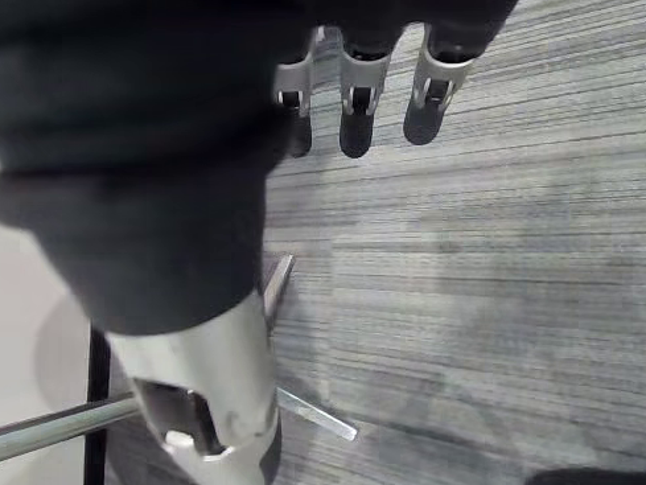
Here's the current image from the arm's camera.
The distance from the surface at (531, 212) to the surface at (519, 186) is 4 cm.
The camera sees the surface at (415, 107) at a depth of 15 cm.
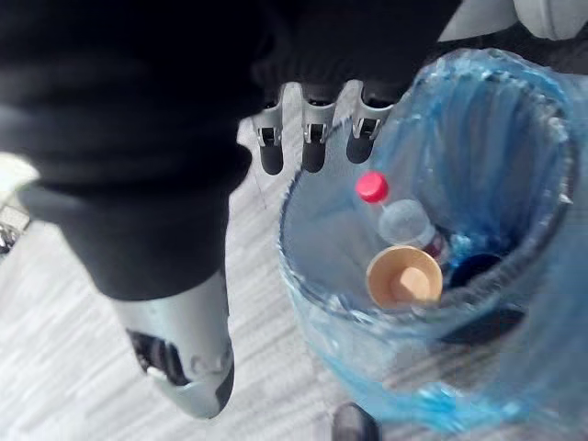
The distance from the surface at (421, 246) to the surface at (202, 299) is 31 cm.
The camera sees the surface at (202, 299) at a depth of 11 cm.
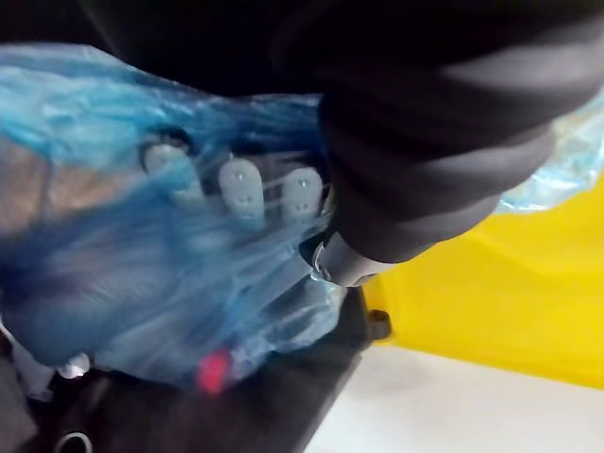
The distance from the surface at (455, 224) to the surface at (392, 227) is 2 cm.
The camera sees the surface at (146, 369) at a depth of 13 cm.
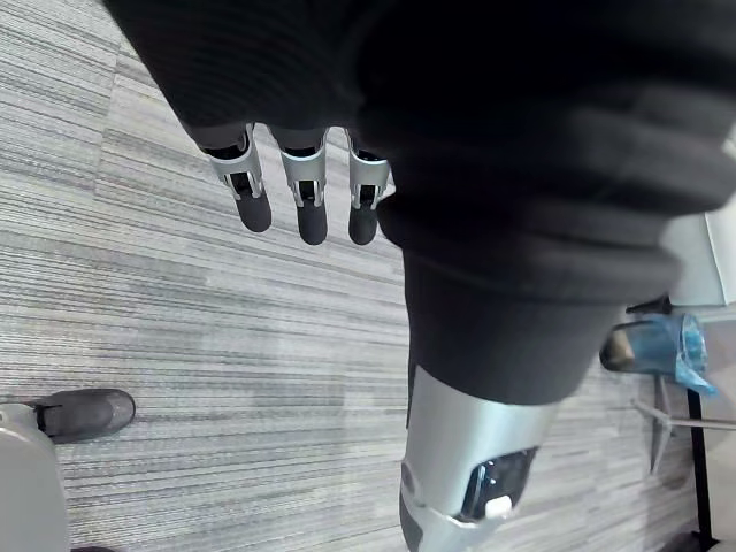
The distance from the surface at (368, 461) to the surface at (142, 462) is 38 cm.
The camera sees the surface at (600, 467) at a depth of 125 cm.
